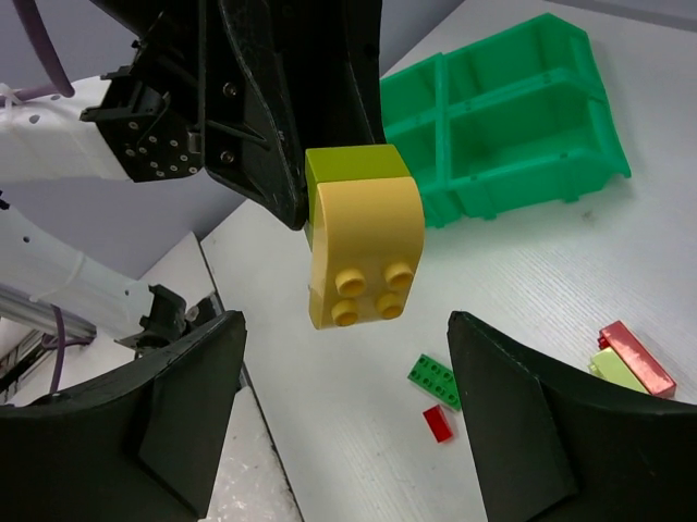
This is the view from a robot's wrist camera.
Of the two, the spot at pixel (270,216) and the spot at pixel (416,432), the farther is the spot at pixel (270,216).
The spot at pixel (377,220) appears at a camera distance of 12 cm.
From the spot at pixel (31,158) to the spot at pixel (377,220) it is 30 cm.
